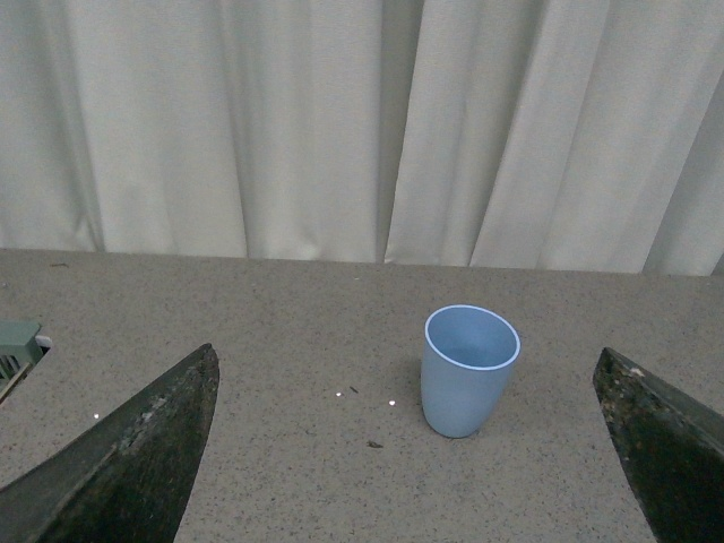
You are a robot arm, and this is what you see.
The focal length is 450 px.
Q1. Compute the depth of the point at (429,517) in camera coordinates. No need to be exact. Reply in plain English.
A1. Measured from the camera, the point at (429,517) is 35 centimeters away.

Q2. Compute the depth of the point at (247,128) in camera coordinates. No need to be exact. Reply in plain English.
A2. Measured from the camera, the point at (247,128) is 56 centimeters away.

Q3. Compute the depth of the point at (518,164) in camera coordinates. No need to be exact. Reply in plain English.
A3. Measured from the camera, the point at (518,164) is 57 centimeters away.

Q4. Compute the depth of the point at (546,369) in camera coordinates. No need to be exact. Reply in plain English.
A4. Measured from the camera, the point at (546,369) is 50 centimeters away.

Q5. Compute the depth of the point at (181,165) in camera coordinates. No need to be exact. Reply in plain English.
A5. Measured from the camera, the point at (181,165) is 58 centimeters away.

